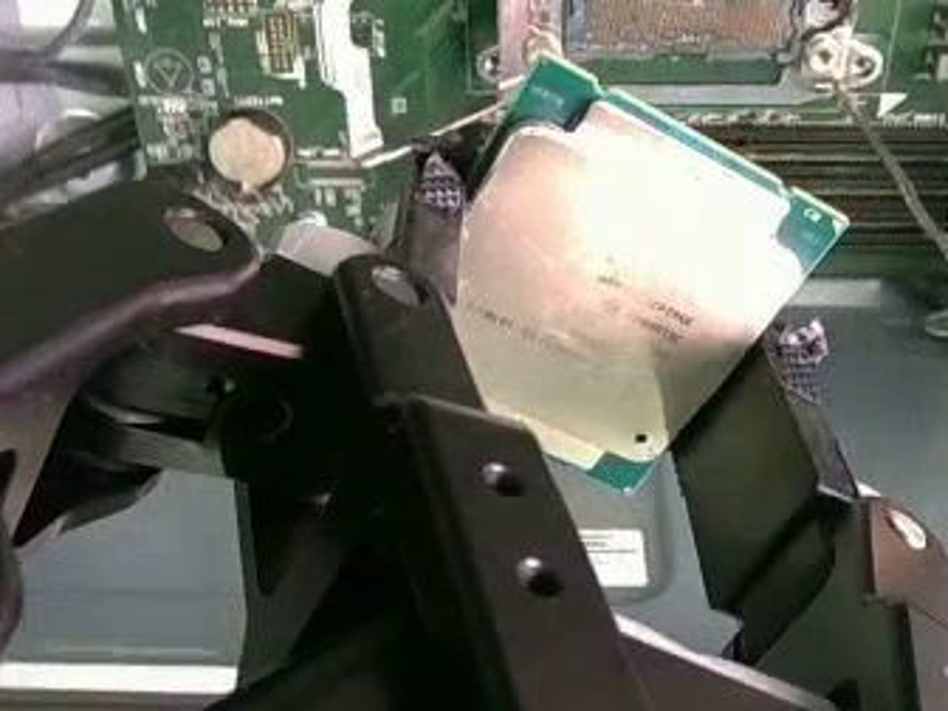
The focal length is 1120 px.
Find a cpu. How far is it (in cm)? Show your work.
Pixel: (650, 277)
Edges: (467, 204), (739, 359)
Size in the image = √((739 - 467)² + (359 - 204)²) = 313 px
Real size ≈ 4.2 cm
Distance = focal length × real size / size in the image = 1120 × 4.2 / 313 = 15.0 cm
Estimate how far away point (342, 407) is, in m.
0.103
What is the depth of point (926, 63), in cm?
28.3
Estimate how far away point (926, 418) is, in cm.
27.7
